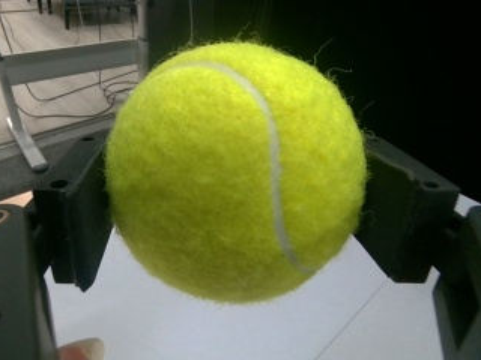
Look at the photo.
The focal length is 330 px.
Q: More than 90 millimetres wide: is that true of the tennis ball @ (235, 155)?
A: no
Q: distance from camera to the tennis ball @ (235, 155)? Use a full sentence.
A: The depth of the tennis ball @ (235, 155) is 7.2 centimetres.
